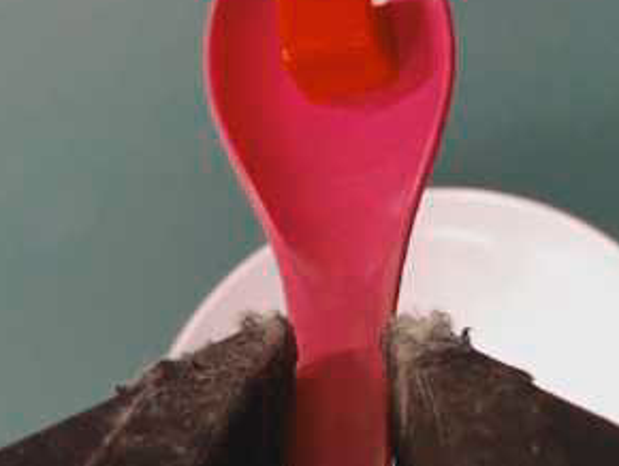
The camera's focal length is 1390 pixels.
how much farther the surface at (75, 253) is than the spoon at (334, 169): 0.30 m
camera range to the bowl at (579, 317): 0.39 m
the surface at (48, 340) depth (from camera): 0.47 m
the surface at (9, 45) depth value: 0.53 m
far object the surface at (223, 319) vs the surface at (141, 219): the surface at (141, 219)
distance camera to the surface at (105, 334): 0.46 m
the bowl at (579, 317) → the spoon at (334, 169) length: 0.22 m
